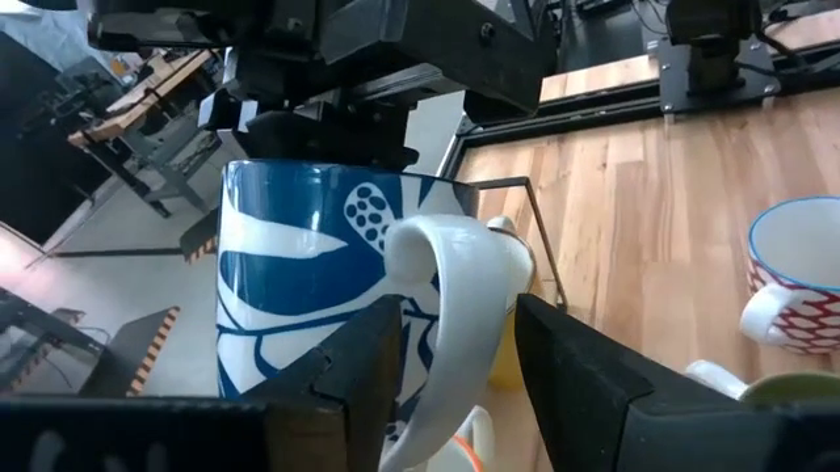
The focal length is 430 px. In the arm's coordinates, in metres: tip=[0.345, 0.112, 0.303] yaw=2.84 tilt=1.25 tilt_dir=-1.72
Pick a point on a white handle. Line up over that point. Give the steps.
White handle: pixel (452, 283)
Where the gripper would land: (462, 314)
Gap right in the image ≈ 0.004 m
Gap up in the image ≈ -0.007 m, after correcting for the viewing angle (in raw pixels, the point is above the landing spot)
Image right, in the arm's axes = (cos(yaw), sin(yaw)) = (cos(2.84), sin(2.84)) = (-0.955, 0.297)
Image up, in the arm's axes = (-sin(yaw), cos(yaw)) = (-0.297, -0.955)
Move = gap right · image right + gap up · image up = 0.004 · (-0.955, 0.297) + (-0.007) · (-0.297, -0.955) = (-0.002, 0.008) m
New position = tip + move = (0.345, 0.112) + (-0.002, 0.008) = (0.343, 0.120) m
Distance to move = √((-0.002)² + 0.008²) = 0.008 m
Lined up before moving (within 0.02 m)? 0.008 < 0.02, so yes
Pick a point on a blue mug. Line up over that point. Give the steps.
Blue mug: pixel (309, 289)
Where the gripper would land: (462, 314)
Gap right in the image ≈ -0.030 m
Gap up in the image ≈ -0.001 m
Image right, in the arm's axes = (cos(yaw), sin(yaw)) = (cos(2.84), sin(2.84)) = (-0.955, 0.297)
Image up, in the arm's axes = (-sin(yaw), cos(yaw)) = (-0.297, -0.955)
Move = gap right · image right + gap up · image up = -0.030 · (-0.955, 0.297) + (-0.001) · (-0.297, -0.955) = (0.029, -0.008) m
New position = tip + move = (0.345, 0.112) + (0.029, -0.008) = (0.374, 0.104) m
Distance to move = √(0.029² + (-0.008)²) = 0.030 m
Lined up before moving (within 0.02 m)? 0.030 ≥ 0.02, so no
